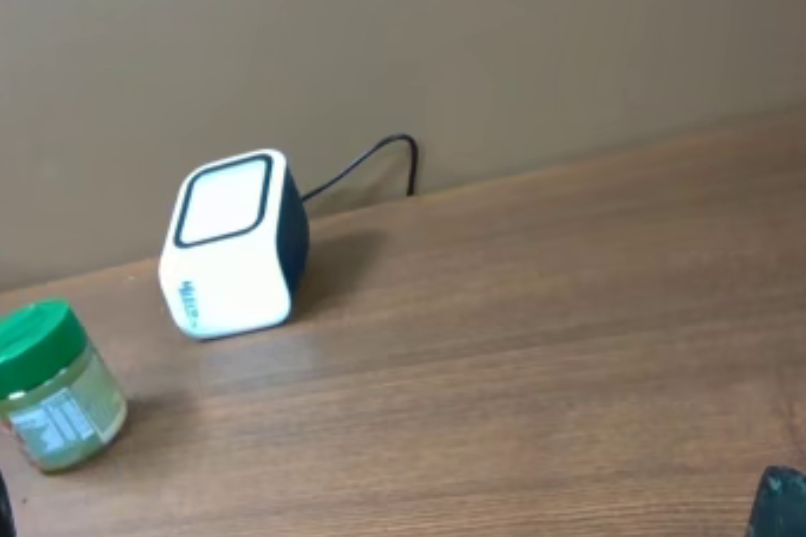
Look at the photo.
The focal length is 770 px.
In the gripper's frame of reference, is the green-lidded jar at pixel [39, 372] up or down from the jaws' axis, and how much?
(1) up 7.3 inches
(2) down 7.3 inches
2

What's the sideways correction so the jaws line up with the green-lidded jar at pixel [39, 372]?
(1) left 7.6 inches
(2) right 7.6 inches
1

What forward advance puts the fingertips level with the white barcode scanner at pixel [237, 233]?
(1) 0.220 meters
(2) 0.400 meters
2

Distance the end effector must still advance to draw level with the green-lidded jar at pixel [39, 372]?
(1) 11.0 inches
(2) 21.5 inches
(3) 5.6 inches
1

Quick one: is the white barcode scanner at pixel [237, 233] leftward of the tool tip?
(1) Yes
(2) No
1

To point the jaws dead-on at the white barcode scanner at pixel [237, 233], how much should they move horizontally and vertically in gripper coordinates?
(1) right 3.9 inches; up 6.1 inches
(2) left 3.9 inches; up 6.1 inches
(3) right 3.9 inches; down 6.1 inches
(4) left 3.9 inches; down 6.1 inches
4

